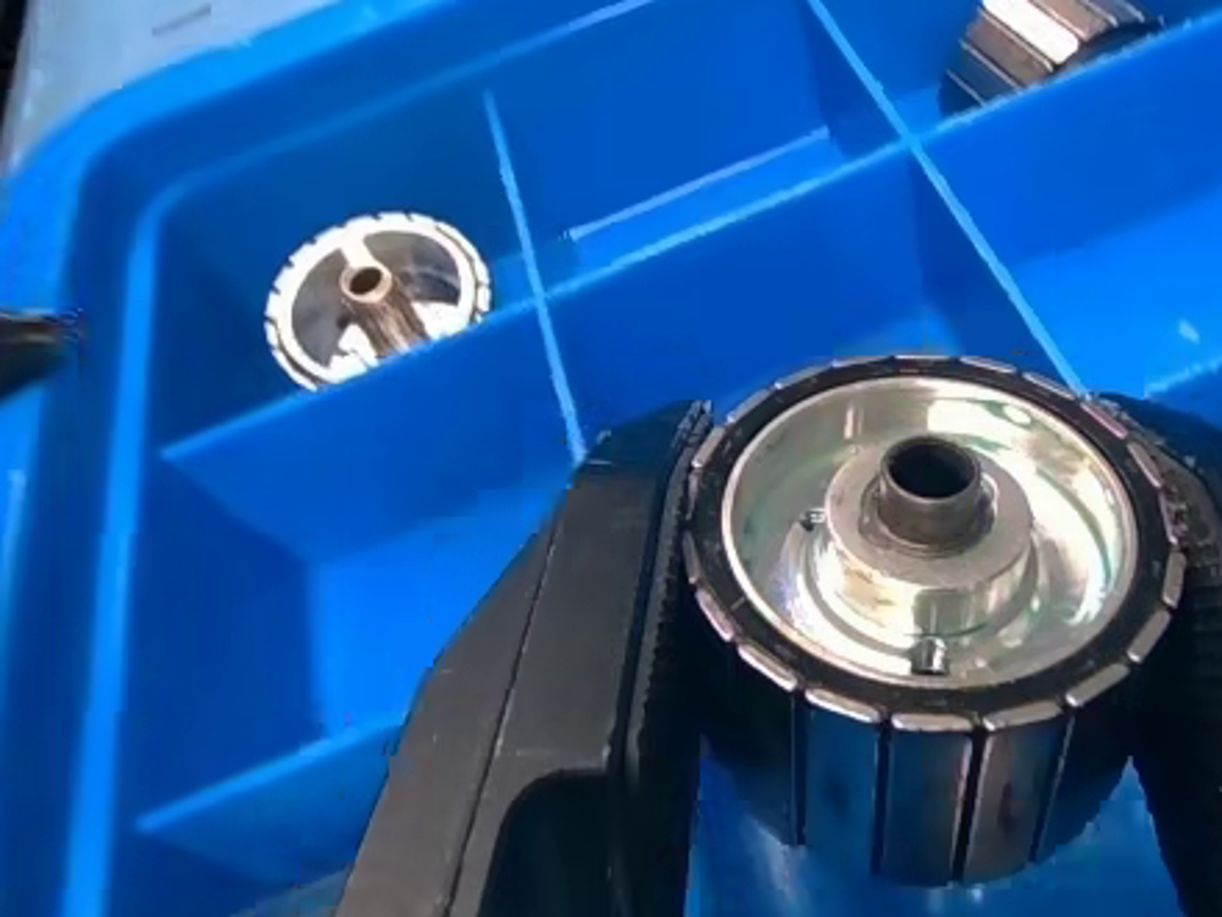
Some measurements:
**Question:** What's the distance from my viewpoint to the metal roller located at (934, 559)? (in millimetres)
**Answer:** 72

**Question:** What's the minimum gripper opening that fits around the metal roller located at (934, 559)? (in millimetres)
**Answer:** 30

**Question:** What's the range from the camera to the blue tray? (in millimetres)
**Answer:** 130

